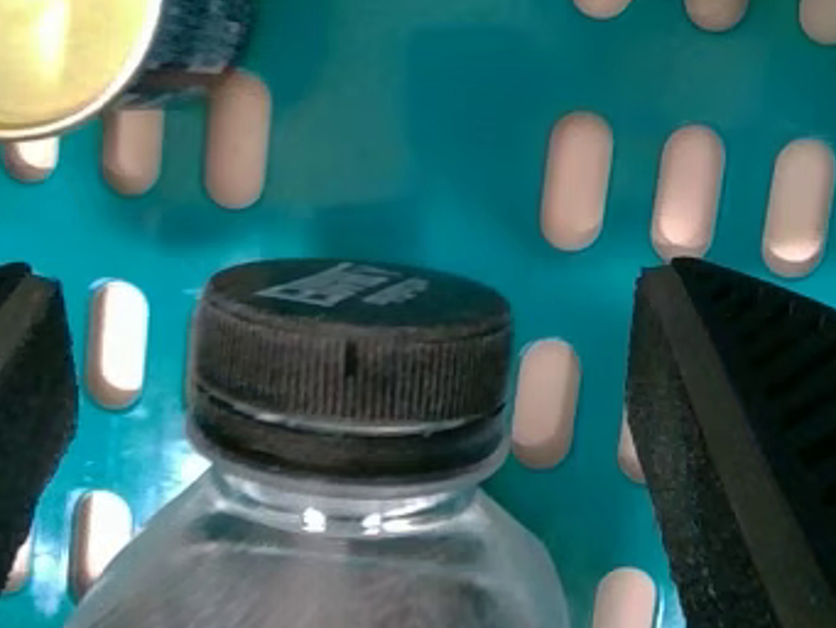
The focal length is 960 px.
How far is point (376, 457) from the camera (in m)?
0.105
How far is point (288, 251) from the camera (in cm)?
16.2
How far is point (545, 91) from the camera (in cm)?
15.6
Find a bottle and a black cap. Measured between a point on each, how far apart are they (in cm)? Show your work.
Bottle: pixel (332, 624), depth ≈ 10.4 cm
Black cap: pixel (332, 366), depth ≈ 10.4 cm
Difference in the image plane ≈ 2.8 cm
Depth difference = 10.4 - 10.4 = 0.0 cm
Distance = sqrt(difference in the image plane^2 + depth difference^2) = sqrt(2.8^2 + 0.0^2) = 2.8 cm
